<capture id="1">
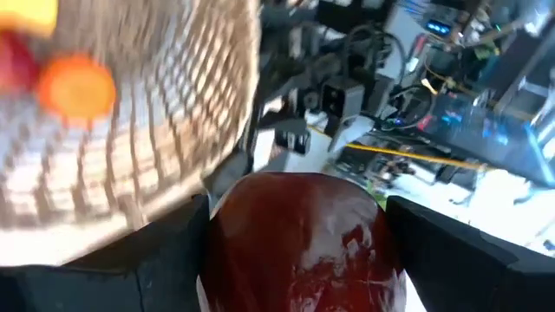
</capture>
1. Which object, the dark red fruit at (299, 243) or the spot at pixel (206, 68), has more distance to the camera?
The spot at pixel (206, 68)
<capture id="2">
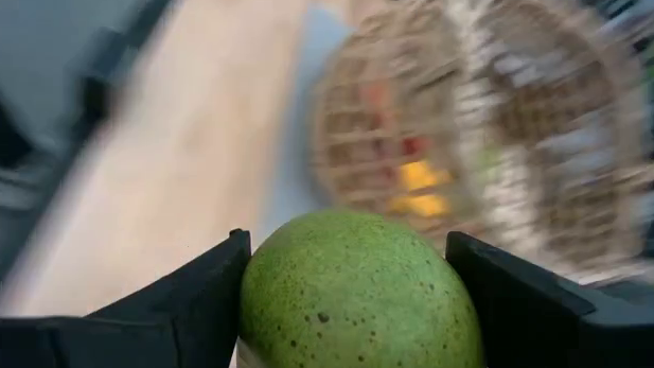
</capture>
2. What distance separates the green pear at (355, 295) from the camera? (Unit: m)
0.077m
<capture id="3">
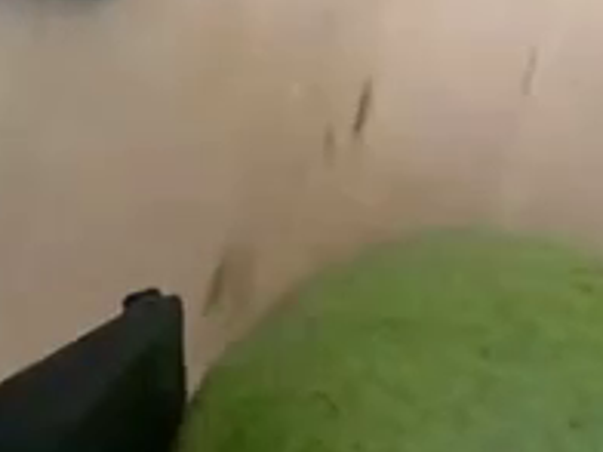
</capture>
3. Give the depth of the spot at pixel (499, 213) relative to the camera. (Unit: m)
0.129m
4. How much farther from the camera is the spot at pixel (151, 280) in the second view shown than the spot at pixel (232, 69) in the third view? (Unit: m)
0.125m
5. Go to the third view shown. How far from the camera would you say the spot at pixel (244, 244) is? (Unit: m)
0.127m
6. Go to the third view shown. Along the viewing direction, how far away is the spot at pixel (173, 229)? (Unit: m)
0.125m
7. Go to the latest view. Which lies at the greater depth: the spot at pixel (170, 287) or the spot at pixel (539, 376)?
The spot at pixel (170, 287)
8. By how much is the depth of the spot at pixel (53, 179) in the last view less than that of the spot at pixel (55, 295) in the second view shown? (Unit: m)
0.090m
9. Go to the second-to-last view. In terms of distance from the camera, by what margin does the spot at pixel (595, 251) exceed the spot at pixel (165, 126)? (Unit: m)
0.057m
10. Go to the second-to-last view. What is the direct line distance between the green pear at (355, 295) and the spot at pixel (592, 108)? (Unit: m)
0.427m
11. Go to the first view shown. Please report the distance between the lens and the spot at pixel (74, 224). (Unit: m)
0.202m
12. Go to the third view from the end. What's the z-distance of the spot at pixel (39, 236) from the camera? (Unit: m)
0.187m
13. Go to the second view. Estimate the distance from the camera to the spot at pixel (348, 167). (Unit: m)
0.286m
